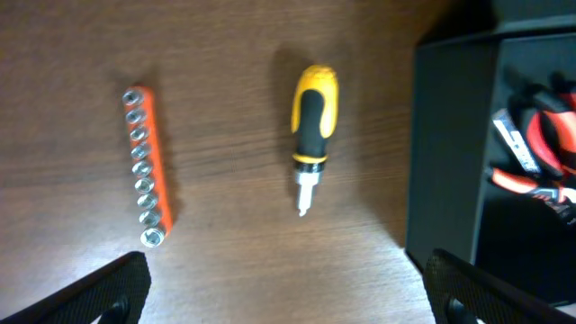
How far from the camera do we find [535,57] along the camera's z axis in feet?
0.74

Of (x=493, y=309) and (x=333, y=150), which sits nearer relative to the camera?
(x=493, y=309)

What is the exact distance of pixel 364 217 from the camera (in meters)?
0.26

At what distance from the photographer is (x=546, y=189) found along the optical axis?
235 mm

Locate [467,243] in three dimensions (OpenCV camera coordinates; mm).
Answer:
(112, 51, 182)

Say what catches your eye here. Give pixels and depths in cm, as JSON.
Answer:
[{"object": "container", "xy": [449, 154], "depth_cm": 19.1}, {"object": "red-handled pliers", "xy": [548, 142], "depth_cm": 24.0}]

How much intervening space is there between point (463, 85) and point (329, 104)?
0.262 feet

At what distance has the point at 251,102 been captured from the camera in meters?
0.22

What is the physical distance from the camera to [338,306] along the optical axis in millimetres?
287

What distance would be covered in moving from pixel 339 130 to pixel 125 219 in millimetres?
191

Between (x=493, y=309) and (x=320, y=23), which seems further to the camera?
(x=320, y=23)

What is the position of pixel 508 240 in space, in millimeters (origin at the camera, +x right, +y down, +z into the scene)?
(205, 73, 271)

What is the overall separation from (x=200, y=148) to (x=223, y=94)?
0.05 m

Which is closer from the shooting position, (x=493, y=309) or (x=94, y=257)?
(x=493, y=309)

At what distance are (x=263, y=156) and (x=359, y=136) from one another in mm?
79

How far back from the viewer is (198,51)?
207mm

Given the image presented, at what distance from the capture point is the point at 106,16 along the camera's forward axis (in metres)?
0.20

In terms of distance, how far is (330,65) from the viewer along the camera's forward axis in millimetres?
217
